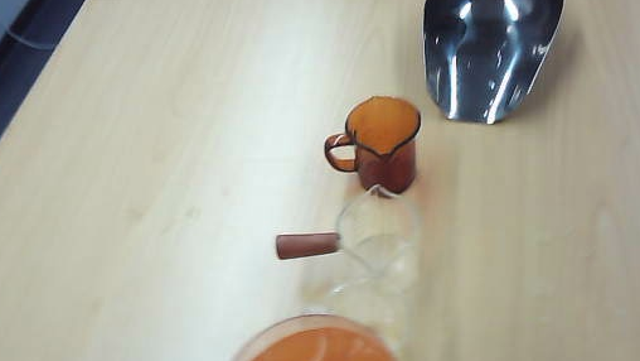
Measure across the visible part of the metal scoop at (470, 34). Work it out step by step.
Real span ≈ 11.4 cm
Edge pixels: (423, 30), (551, 43)
Apparent span = √((551 - 423)² + (43 - 30)²) = 129 px
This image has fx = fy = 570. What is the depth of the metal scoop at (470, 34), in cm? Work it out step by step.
Depth = focal length · real span / apparent span = 570 · 11.4 / 129 = 50.4 cm
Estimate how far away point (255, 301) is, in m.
0.450
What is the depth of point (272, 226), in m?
0.488
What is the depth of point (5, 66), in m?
2.012
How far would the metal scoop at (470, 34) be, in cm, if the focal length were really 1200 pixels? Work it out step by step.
Depth = focal length · real span / apparent span = 1200 · 11.4 / 129 = 106.0 cm
